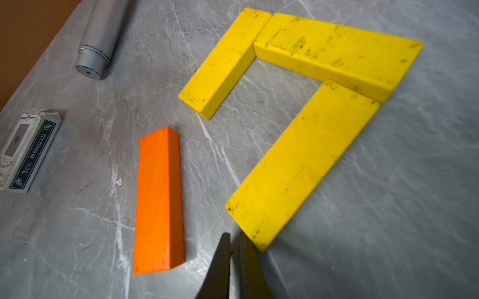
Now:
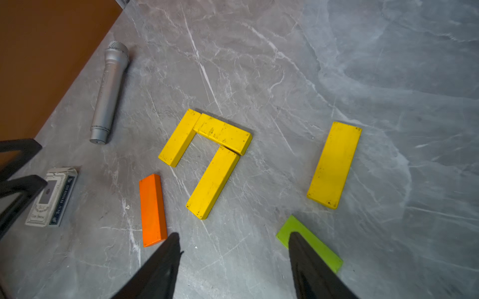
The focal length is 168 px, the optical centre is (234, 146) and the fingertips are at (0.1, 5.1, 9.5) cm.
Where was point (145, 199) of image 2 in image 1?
[148, 173]
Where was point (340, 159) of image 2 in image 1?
out of view
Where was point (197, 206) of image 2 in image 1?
[255, 217]
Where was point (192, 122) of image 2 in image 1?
[252, 30]
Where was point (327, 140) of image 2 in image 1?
out of view
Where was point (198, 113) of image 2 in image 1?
[267, 14]
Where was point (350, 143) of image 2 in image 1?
out of view
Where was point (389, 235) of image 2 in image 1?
out of view
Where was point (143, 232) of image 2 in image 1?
[137, 239]
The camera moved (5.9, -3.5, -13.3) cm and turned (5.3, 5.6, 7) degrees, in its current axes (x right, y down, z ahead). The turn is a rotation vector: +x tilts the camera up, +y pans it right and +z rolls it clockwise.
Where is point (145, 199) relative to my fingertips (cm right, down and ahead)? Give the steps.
In image 1: (148, 173)
Lens distortion: small
With the camera's turn undone = (148, 173) rotated by (-5.3, -5.6, -7) degrees = (129, 204)
Shift in x = 129 - 145 = -16 px
Pixels from centre = 129 - 234 = -105 px
Depth = (focal length * move right - pixels from centre * move ahead) / shift = (168 * 5.9 - (-105) * (-13.3)) / (-16) = (991.2 - 1396.5) / (-16) = -405.3 / (-16) = 25.3 cm
Right of the camera: about -13.3 cm
Down from the camera: about 7.5 cm
Offset = (right, down, depth) - fingertips = (-13.3, 7.5, 25.3) - (0.1, 5.1, 9.5) = (-13.4, 2.4, 15.8) cm
Between the fingers? no
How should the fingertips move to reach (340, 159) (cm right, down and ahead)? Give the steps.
In image 1: out of view, so can't triangulate
Depth by eye: about 18.7 cm
Right of the camera = (x - centre x) * depth / focal length = (340 - 234) * 18.7 / 168 = 11.8 cm
Down from the camera = (y - centre y) * depth / focal length = (159 - 146) * 18.7 / 168 = 1.4 cm
Offset = (right, down, depth) - fingertips = (11.8, 1.4, 18.7) - (0.1, 5.1, 9.5) = (11.7, -3.7, 9.2) cm
Between the fingers? no
